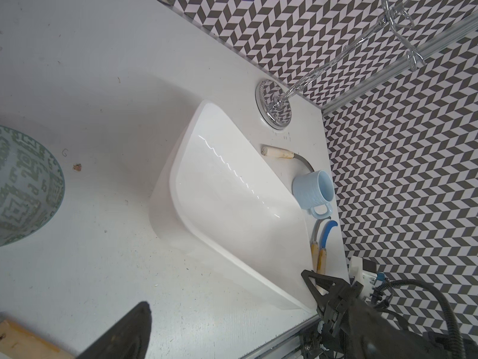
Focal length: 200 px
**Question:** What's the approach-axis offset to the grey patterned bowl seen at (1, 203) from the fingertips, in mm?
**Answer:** 137 millimeters along the approach axis.

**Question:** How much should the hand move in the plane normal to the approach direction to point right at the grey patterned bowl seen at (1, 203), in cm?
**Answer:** Move the gripper 27.2 centimeters left and 2.7 centimeters down.

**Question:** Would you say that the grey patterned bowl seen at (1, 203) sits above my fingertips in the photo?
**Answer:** Yes.

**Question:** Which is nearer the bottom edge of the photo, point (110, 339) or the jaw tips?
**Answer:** Point (110, 339) is nearer the bottom of the photo than the jaw tips.

